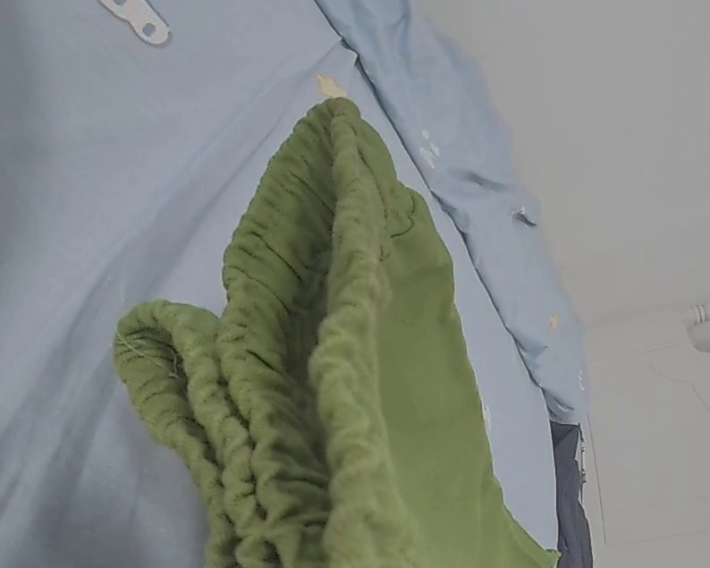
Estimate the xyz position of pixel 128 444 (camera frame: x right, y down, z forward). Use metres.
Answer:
(-0.064, 0.043, 0.116)

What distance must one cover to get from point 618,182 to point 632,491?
42.81 inches

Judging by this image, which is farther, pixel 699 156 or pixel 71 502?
pixel 699 156

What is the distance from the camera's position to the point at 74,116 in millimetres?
144

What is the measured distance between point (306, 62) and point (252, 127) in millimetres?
133

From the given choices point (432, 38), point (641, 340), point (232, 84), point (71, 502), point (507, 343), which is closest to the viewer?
point (71, 502)

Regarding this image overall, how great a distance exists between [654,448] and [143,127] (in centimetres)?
123.7

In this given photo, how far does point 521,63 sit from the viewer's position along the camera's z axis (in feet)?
4.591

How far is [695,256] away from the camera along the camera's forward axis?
4.607 ft

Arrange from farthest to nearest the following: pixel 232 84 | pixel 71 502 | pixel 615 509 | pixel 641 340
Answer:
1. pixel 641 340
2. pixel 615 509
3. pixel 232 84
4. pixel 71 502

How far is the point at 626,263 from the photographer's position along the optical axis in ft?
5.170

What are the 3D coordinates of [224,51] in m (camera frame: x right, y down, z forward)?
(-0.068, -0.130, 0.246)

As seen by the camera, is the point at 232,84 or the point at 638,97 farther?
the point at 638,97

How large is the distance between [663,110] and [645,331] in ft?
2.409

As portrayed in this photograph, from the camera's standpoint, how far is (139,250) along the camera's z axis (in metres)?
0.147

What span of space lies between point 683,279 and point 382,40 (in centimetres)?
137.1

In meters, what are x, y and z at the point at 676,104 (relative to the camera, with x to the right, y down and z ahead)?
(1.026, -0.635, 1.354)

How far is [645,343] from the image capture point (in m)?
1.229

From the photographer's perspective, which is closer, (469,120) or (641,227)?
(469,120)

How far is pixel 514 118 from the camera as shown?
4.935ft

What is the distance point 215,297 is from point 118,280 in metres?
0.042

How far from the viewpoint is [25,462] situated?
3.49 inches

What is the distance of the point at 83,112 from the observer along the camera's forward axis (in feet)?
0.485
